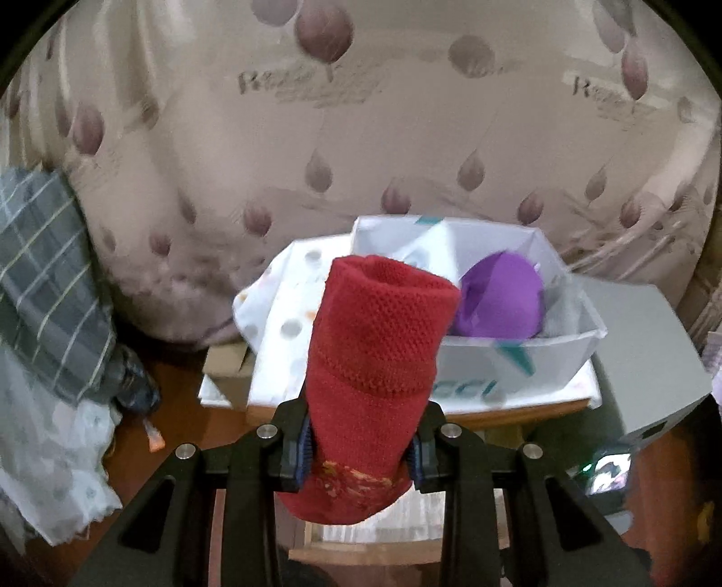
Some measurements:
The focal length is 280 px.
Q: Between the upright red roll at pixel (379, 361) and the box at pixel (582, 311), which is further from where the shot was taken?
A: The box.
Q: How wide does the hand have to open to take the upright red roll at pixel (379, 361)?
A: Maybe 3.7 cm.
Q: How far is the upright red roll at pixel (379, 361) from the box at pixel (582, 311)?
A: It's about 31.0 cm.
